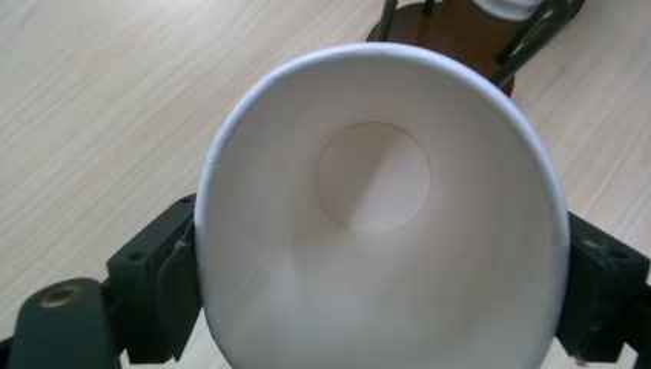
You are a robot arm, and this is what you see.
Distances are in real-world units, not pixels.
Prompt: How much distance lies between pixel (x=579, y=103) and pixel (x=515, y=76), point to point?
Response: about 48 mm

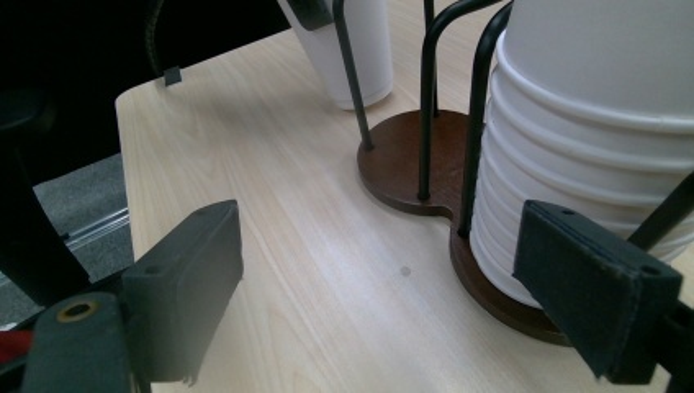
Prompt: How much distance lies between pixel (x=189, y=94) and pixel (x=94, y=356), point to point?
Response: about 416 mm

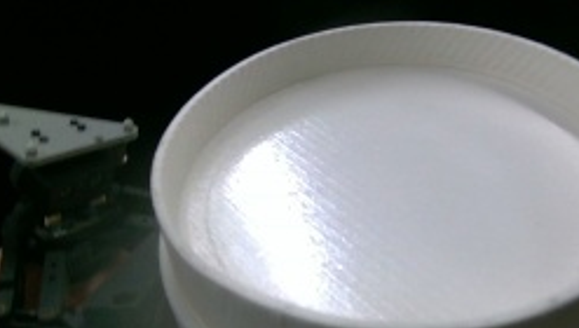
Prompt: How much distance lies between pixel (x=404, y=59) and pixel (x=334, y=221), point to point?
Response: about 41 mm

